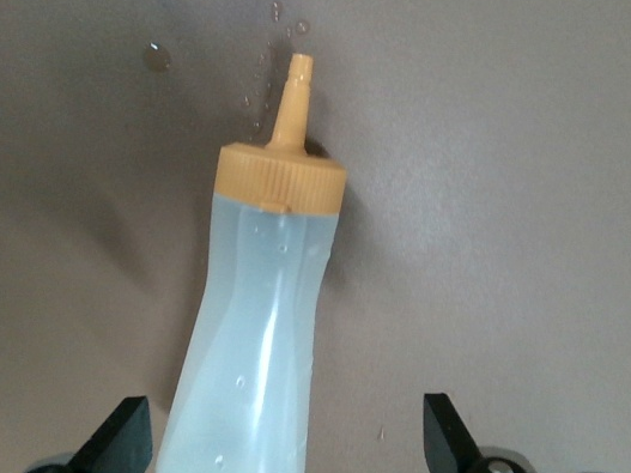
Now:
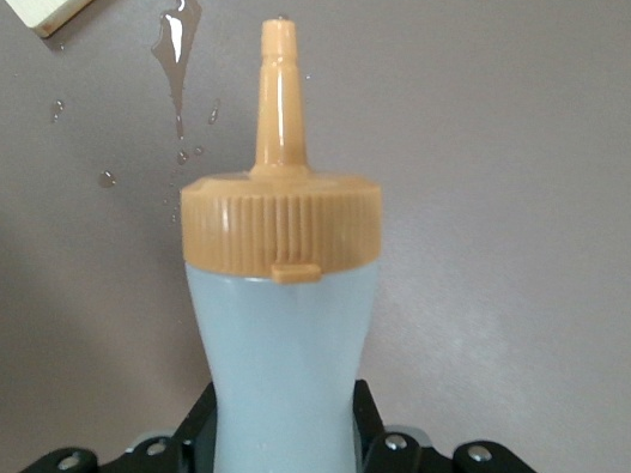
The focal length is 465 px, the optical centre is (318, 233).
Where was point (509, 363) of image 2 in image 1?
out of view
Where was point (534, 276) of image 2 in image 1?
out of view
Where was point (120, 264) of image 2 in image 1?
[172, 189]
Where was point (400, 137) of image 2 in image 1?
[600, 45]
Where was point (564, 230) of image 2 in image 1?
out of view
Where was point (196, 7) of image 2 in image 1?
out of view
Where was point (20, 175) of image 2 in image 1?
[8, 35]
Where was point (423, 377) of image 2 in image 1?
[550, 359]
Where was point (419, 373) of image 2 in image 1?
[547, 354]
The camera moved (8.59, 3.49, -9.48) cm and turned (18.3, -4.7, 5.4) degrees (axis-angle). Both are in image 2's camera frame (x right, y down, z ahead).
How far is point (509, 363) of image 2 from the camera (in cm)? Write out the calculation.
In image 1: out of view, so can't triangulate
Depth by eye ≈ 29.9 cm
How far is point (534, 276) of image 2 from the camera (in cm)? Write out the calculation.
In image 1: out of view, so can't triangulate
Depth by eye ≈ 30.1 cm
